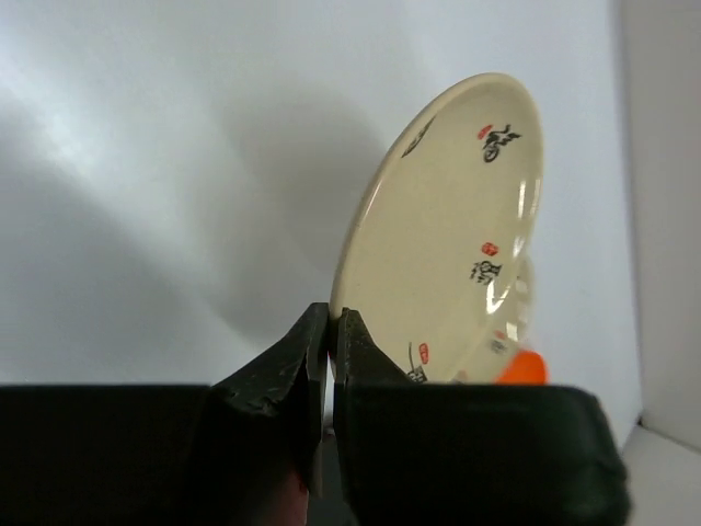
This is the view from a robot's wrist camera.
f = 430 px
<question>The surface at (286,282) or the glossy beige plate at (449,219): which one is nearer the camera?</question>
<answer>the glossy beige plate at (449,219)</answer>
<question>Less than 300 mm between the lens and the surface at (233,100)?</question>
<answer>yes</answer>
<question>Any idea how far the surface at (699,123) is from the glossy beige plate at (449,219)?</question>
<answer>479 mm</answer>
